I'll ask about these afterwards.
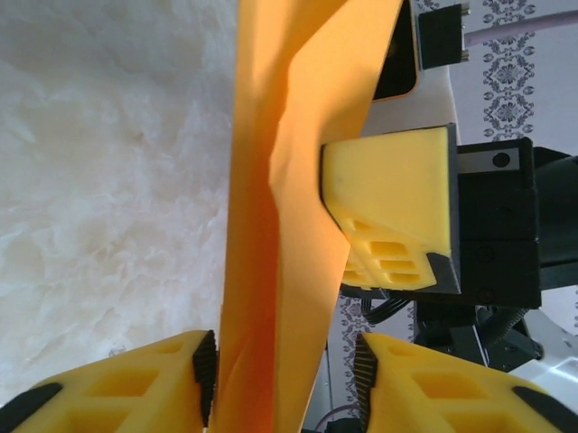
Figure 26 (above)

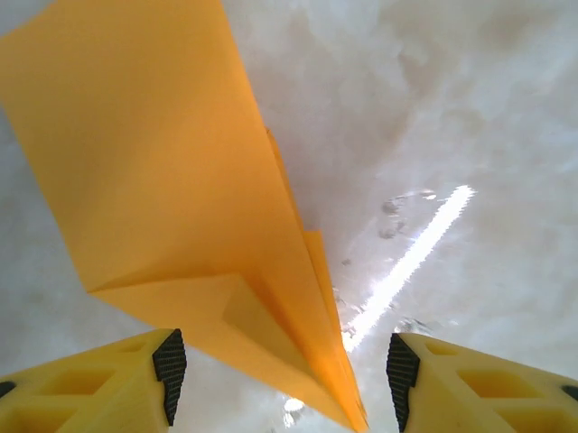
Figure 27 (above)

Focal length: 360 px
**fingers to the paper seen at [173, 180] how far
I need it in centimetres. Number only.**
7.6

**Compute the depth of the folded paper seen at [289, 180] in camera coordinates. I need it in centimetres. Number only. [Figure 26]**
7.1

